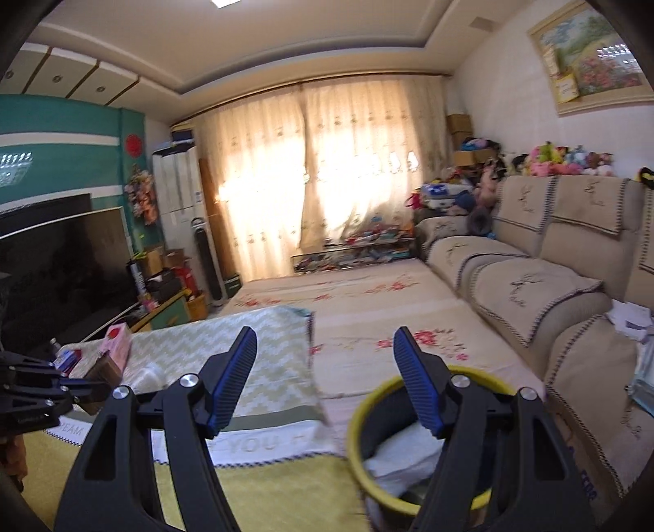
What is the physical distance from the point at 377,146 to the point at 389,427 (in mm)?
2730

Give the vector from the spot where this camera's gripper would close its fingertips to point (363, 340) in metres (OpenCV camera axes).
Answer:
(0.197, 0.331, 1.114)

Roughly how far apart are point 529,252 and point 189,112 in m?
3.71

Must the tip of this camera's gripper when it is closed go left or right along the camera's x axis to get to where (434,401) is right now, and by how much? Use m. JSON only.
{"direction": "right", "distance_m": 0.036}

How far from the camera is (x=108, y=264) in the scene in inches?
56.41

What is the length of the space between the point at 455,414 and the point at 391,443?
12.82 inches

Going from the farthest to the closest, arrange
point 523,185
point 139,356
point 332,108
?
1. point 332,108
2. point 523,185
3. point 139,356

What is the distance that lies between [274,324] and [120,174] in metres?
2.53

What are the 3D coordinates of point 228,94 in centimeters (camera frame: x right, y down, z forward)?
(-110.7, -199.9, 222.5)

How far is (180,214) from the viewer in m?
2.28

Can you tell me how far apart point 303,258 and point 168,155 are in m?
1.89

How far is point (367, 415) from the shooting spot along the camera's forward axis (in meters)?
0.28

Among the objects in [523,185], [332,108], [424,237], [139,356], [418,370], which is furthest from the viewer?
[332,108]

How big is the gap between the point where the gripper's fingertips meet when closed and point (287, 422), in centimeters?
17.1

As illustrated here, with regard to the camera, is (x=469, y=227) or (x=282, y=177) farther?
(x=282, y=177)

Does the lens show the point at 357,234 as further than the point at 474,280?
Yes

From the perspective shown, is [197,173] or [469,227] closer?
[469,227]

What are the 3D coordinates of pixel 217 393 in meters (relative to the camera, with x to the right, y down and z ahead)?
(-0.037, 0.043, 0.074)

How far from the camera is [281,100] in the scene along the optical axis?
2.35m

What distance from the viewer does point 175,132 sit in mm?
2044

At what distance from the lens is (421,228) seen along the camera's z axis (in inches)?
85.04

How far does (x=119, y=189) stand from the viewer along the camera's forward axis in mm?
1738

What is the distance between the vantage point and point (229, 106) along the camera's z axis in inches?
93.51

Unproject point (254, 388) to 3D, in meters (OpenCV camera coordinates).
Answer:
(-0.091, 0.155, 0.293)

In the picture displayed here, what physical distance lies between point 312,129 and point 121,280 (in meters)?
2.41

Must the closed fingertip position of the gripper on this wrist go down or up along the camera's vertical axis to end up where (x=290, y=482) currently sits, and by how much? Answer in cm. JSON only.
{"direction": "down", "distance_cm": 15.0}

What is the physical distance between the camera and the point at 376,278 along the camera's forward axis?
6.793 feet
